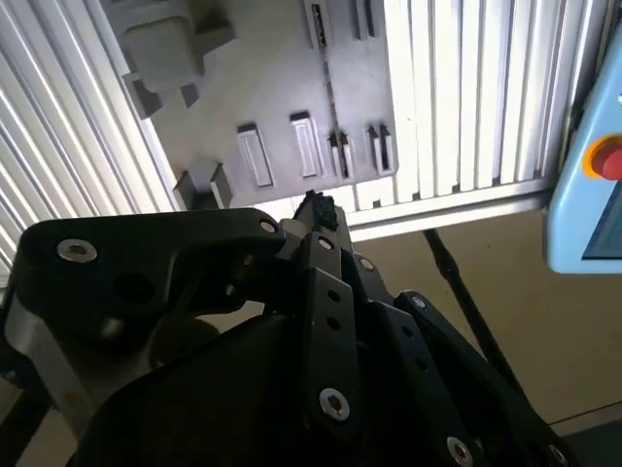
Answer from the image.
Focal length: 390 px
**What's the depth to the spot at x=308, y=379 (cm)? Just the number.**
6.5

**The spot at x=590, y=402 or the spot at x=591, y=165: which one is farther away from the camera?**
spot at x=590, y=402

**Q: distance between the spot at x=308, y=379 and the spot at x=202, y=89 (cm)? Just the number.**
30.3

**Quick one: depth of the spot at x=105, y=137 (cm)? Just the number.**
34.3

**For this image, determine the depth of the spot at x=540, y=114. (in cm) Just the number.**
34.4

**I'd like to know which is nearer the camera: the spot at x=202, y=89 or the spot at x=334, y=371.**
spot at x=334, y=371

